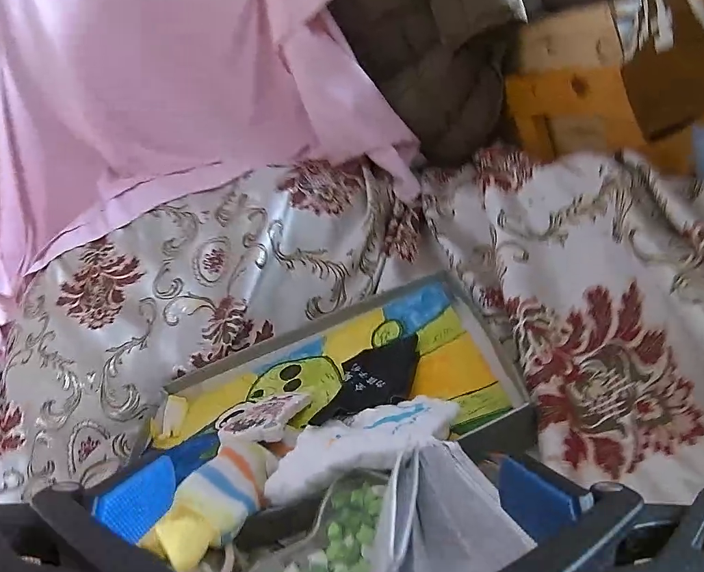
- camera-to-surface at (209, 163) distance: 0.897 m
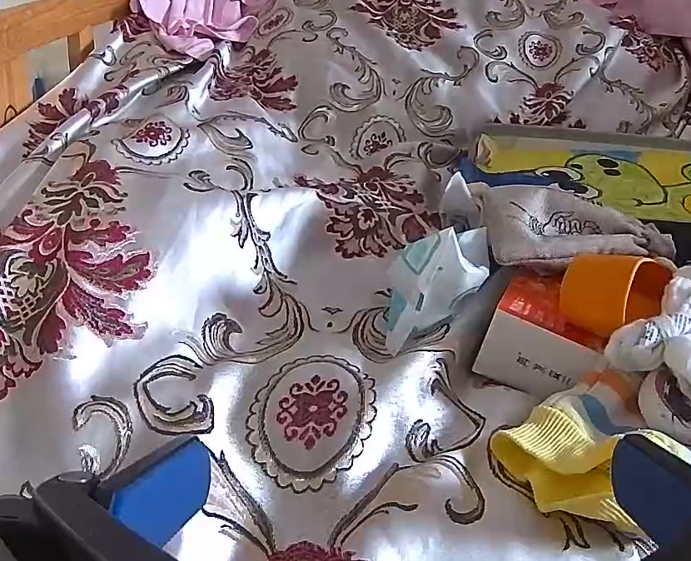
- camera-to-surface at (534, 519) distance: 0.247 m
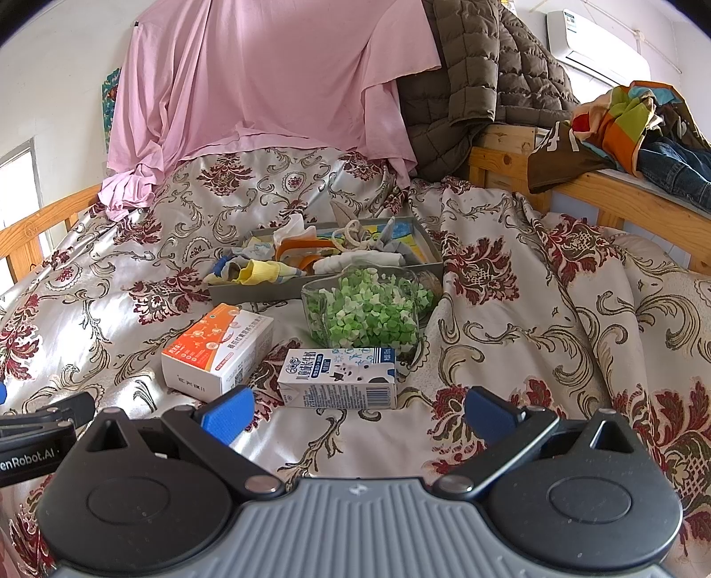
- camera-to-surface at (193, 64) distance: 0.828 m
